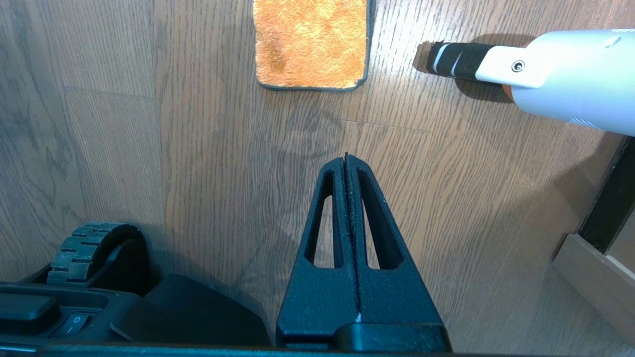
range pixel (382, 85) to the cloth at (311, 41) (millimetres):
105
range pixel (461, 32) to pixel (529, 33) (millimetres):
83
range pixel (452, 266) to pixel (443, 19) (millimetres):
364
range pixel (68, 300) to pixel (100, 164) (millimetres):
199
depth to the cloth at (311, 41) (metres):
0.389
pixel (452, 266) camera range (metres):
0.508
